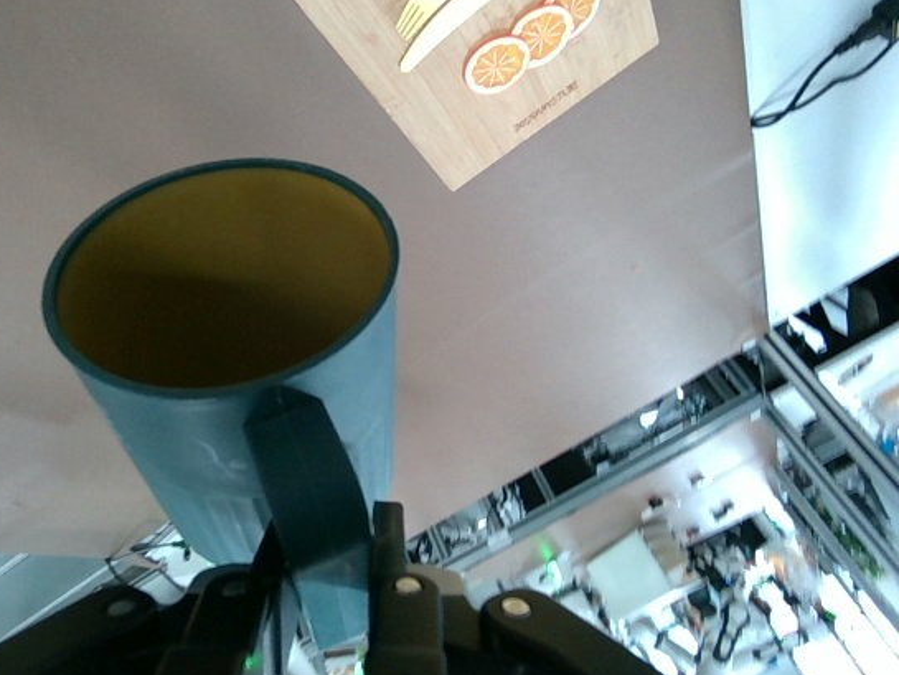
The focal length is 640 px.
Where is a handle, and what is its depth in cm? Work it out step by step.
Pixel: (307, 489)
Edge pixels: (275, 526), (363, 496)
Size in pixels = √((363 - 275)² + (526 - 496)²) = 93 px
Physical size ≈ 1.8 cm
Distance = focal length · physical size / size in pixels = 640 · 1.8 / 93 = 12.4 cm
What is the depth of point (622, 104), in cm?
66.9
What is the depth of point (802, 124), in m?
0.818
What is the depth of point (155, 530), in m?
1.082
